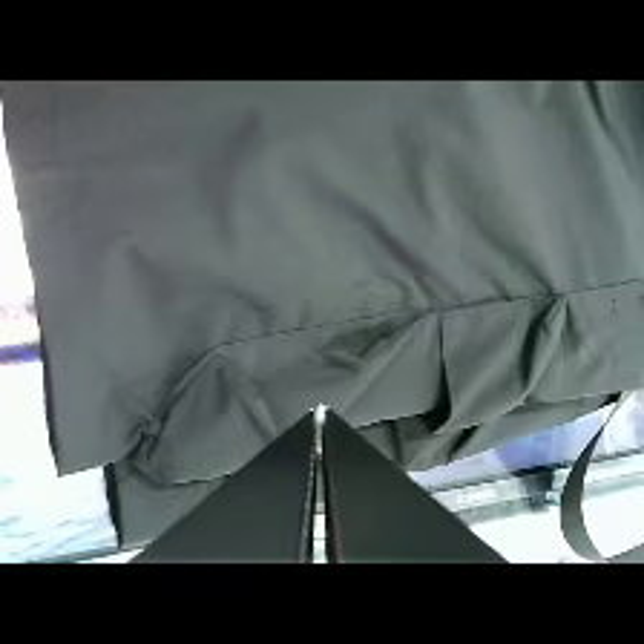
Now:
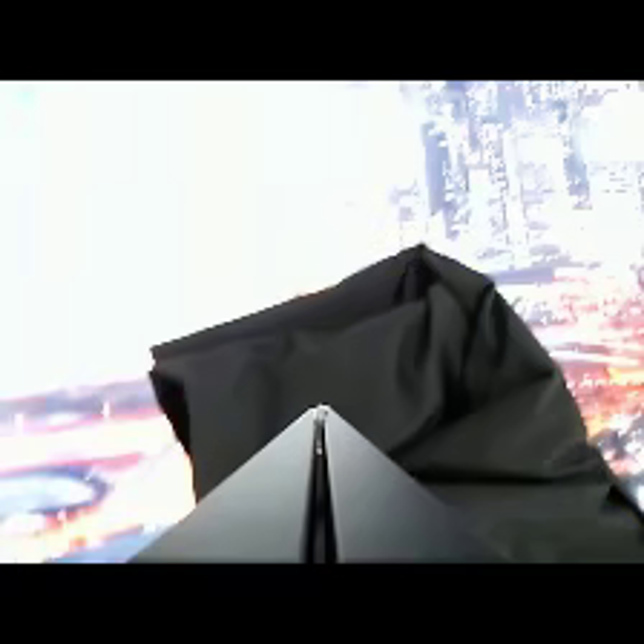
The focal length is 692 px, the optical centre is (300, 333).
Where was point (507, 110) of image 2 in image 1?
out of view
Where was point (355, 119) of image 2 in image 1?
out of view
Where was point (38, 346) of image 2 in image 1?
out of view
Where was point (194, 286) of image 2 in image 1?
out of view
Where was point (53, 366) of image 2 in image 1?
out of view
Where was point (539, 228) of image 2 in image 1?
out of view
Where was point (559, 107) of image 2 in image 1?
out of view
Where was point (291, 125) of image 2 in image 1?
out of view
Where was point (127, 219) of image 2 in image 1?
out of view
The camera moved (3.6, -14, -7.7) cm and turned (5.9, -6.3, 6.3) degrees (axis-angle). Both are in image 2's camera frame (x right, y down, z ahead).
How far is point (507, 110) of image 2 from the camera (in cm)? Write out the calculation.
Same point in image 1: out of view, so can't triangulate
Depth by eye ≈ 46.1 cm
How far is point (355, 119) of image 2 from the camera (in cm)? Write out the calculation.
Same point in image 1: out of view, so can't triangulate
Depth by eye ≈ 42.6 cm
